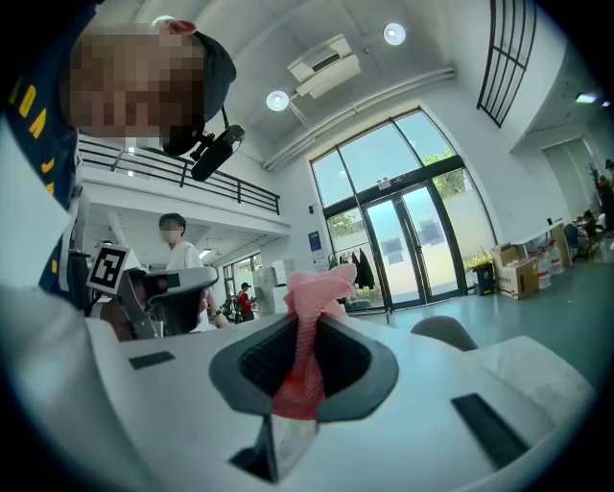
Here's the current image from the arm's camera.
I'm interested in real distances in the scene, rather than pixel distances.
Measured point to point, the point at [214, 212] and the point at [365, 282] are 3.17 m apart.
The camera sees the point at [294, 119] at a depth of 3.46 m.
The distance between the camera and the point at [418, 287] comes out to 2.47 m.
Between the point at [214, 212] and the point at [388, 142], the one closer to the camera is the point at [214, 212].
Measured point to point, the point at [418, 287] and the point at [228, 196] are 4.51 m apart.
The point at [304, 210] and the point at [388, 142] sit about 2.79 m from each other.
